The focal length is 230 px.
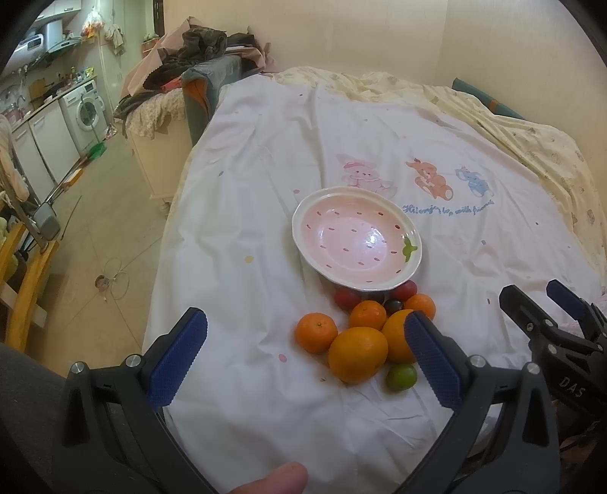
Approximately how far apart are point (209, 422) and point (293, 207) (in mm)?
318

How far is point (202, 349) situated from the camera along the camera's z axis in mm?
209

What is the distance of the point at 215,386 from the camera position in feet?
0.61

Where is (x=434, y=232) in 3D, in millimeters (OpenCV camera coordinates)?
(223, -20, 361)

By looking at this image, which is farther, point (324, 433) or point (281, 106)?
point (281, 106)

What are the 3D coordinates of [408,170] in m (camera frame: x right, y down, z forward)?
(0.238, -0.170, 0.481)

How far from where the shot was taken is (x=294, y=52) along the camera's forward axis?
1164mm

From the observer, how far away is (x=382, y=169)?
47.7 cm

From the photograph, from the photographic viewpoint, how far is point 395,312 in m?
0.27

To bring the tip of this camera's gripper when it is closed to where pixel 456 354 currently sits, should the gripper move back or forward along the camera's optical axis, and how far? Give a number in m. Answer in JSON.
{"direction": "back", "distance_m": 0.065}

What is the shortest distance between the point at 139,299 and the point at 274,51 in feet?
5.17

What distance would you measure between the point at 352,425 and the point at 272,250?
0.23m

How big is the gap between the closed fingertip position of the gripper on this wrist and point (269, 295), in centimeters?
14.0

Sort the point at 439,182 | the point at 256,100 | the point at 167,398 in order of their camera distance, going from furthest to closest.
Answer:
the point at 256,100 > the point at 439,182 > the point at 167,398

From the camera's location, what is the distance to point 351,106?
2.303ft

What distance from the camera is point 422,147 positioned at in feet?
1.84

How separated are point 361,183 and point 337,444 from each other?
42.5 cm

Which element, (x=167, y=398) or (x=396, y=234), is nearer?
(x=167, y=398)

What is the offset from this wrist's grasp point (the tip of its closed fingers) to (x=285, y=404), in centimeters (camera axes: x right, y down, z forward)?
(-1.8, 11.4, 5.0)

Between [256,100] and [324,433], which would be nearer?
[324,433]

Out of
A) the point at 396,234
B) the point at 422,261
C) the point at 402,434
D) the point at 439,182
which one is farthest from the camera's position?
the point at 439,182

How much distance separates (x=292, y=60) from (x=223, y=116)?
3.880ft

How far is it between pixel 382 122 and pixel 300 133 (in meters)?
0.30

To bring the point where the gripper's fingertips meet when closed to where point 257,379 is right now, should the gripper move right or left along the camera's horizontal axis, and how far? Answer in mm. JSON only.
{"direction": "left", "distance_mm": 46}

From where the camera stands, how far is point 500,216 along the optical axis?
393 mm

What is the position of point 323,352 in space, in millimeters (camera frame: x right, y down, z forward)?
(19, 116, 232)

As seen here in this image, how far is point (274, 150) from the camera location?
0.47 metres
